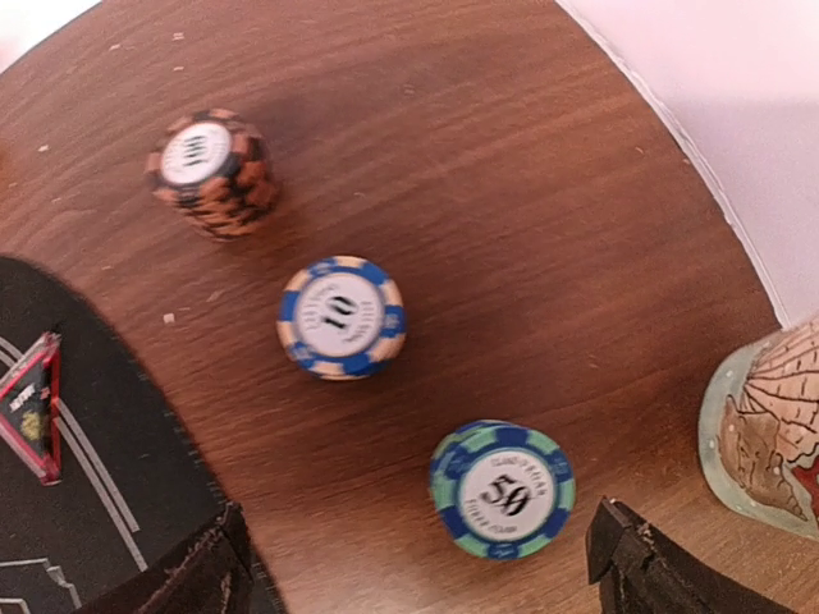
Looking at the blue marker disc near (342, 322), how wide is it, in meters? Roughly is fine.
I'd say 0.04 meters.
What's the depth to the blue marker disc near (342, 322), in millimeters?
That's 138 millimeters.
